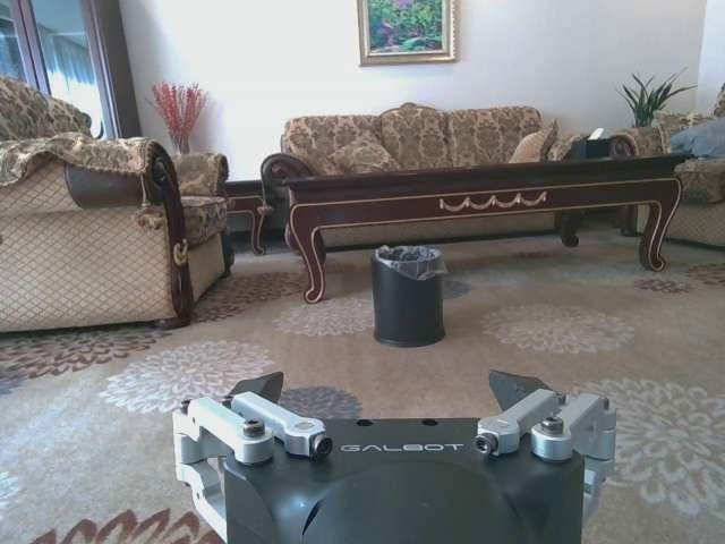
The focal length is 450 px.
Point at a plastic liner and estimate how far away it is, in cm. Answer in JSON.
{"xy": [419, 263], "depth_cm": 127.8}
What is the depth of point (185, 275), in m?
1.647
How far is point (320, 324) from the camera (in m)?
1.598
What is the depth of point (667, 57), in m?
3.827
